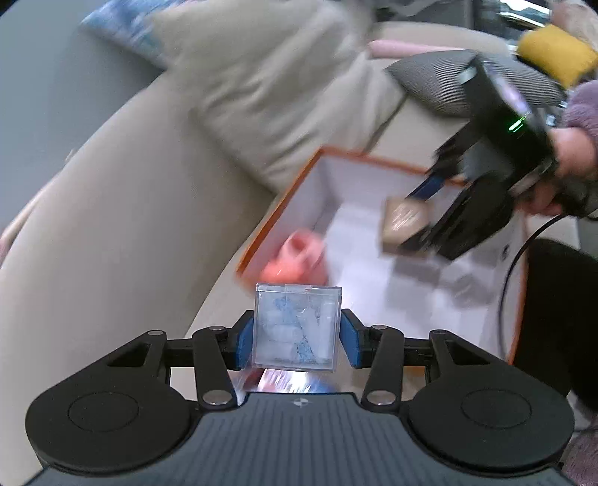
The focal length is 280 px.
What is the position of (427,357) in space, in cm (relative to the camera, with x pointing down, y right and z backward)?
(3.9, 4.6, -8.7)

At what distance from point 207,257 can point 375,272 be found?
0.846 feet

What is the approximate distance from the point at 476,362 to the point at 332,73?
50.1 centimetres

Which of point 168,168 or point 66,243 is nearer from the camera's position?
point 66,243

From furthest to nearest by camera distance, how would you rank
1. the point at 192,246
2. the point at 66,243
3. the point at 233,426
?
1. the point at 192,246
2. the point at 66,243
3. the point at 233,426

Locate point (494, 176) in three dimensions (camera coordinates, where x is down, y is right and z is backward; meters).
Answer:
(-0.055, 0.145, -0.164)

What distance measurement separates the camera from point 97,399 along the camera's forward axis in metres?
0.047

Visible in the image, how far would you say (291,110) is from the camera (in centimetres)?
39.2

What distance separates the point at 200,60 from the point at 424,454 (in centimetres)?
41.9

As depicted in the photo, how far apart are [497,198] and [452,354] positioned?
13.7 cm

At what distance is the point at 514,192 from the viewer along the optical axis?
0.152m

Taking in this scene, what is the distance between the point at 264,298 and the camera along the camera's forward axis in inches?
5.40

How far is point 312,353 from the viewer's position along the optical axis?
0.431 ft

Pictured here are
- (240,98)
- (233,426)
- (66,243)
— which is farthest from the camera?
(240,98)

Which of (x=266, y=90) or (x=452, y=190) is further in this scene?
(x=266, y=90)

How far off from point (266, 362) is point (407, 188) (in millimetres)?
279

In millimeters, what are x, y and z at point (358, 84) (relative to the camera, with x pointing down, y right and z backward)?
(-314, 111, -451)

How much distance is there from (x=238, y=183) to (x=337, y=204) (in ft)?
0.566

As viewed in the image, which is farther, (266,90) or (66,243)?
(266,90)

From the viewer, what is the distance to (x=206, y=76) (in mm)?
309

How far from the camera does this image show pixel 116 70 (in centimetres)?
38.6

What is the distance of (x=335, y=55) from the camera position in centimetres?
42.7

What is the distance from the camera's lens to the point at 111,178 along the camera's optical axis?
0.309 metres
